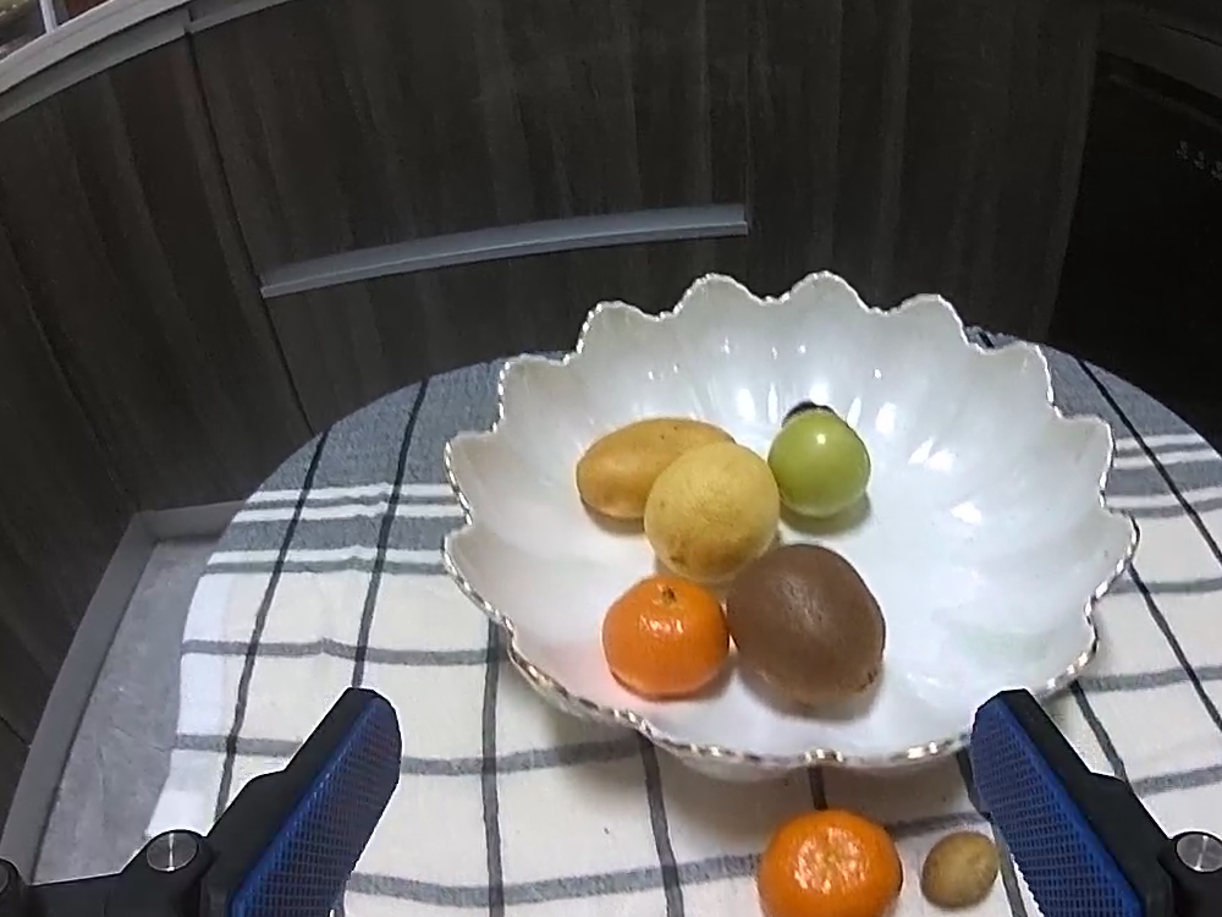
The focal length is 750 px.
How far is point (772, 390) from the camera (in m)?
0.404
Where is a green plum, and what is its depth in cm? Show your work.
Position in the image: (819, 460)
Opposite edges: (800, 410), (838, 512)
Span in the image = √((838 − 800)² + (512 − 410)²) = 109 px
Real span ≈ 4.8 cm
Depth = focal length × real span / span in the image = 750 × 4.8 / 109 = 33.0 cm
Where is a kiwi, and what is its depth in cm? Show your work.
Position in the image: (805, 620)
Opposite edges: (784, 545), (829, 702)
Span in the image = √((829 − 784)² + (702 − 545)²) = 163 px
Real span ≈ 5.9 cm
Depth = focal length × real span / span in the image = 750 × 5.9 / 163 = 27.1 cm
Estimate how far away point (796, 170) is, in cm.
77.1
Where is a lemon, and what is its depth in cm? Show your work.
Position in the image: (710, 504)
Opposite edges: (656, 552), (768, 469)
Span in the image = √((768 − 656)² + (552 − 469)²) = 139 px
Real span ≈ 5.7 cm
Depth = focal length × real span / span in the image = 750 × 5.7 / 139 = 30.8 cm
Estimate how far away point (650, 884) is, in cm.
23.4
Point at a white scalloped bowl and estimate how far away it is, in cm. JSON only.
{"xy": [989, 543], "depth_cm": 32.7}
